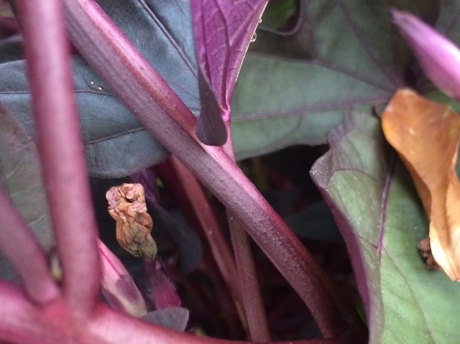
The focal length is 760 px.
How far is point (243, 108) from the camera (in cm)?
17.4
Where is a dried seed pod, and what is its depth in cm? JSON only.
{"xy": [131, 219], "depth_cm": 14.1}
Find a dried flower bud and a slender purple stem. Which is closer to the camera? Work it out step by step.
Dried flower bud: at (119, 285), depth ≈ 14.0 cm
Slender purple stem: at (210, 230), depth ≈ 17.8 cm
Depths: 14.0 < 17.8
Answer: dried flower bud
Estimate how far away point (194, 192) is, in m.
0.174
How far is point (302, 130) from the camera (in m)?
0.174
